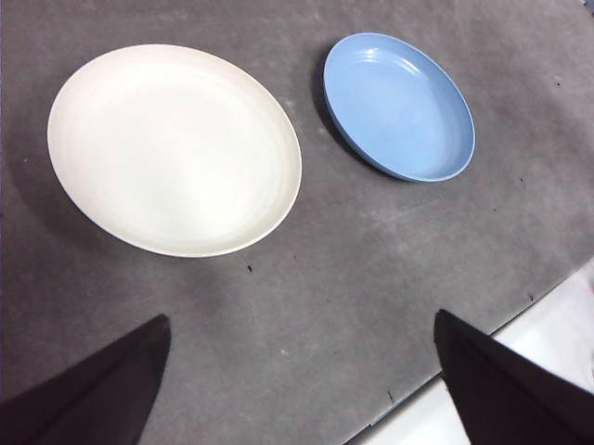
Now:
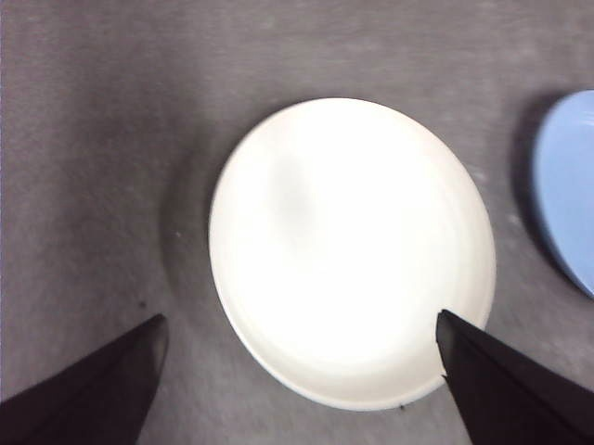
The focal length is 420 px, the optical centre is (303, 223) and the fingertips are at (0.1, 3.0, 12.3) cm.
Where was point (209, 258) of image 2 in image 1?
[57, 175]
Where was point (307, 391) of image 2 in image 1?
[161, 251]
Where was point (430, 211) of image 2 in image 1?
[249, 127]
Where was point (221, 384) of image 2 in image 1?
[81, 268]
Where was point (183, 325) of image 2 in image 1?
[40, 226]
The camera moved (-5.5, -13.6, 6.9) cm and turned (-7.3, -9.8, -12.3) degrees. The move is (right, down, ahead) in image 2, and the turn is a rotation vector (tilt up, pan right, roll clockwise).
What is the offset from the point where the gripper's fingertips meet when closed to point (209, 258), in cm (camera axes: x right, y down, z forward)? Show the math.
In image 1: (57, 175)
Lens distortion: small
With the camera's turn undone = (57, 175) rotated by (7.3, 9.8, 12.3) degrees = (160, 84)
Shift in y = 84 - 258 = -174 px
Pixels from centre = 84 - 223 = -139 px
Depth = (focal length * move down - pixels from centre * move ahead) / shift = (420 * (-13.6) - (-139) * 6.9) / (-174) = (-5712 - (-959.1)) / (-174) = -4752.9 / (-174) = 27.3 cm
Right of the camera = (x - centre x) * depth / focal length = (209 - 303) * 27.3 / 420 = -6.1 cm
Down from the camera = (y - centre y) * depth / focal length = (258 - 223) * 27.3 / 420 = 2.3 cm
From the fingertips = (right, down, depth) - fingertips = (-6.1, 2.3, 27.3) - (0.1, 3.0, 12.3) = (-6.2, -0.7, 15.0) cm
Between the fingers? no
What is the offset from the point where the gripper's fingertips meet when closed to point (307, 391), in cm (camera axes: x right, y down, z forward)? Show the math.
In image 1: (161, 251)
Lens distortion: small
With the camera's turn undone = (161, 251) rotated by (7.3, 9.8, 12.3) degrees = (240, 175)
Shift in y = 175 - 391 = -216 px
Pixels from centre = 175 - 223 = -48 px
Depth = (focal length * move down - pixels from centre * move ahead) / shift = (420 * (-13.6) - (-48) * 6.9) / (-216) = (-5712 - (-331.2)) / (-216) = -5380.8 / (-216) = 24.9 cm
Right of the camera = (x - centre x) * depth / focal length = (307 - 303) * 24.9 / 420 = 0.2 cm
Down from the camera = (y - centre y) * depth / focal length = (391 - 223) * 24.9 / 420 = 10.0 cm
From the fingertips = (right, down, depth) - fingertips = (0.2, 10.0, 24.9) - (0.1, 3.0, 12.3) = (0.1, 7.0, 12.6) cm
Between the fingers? no
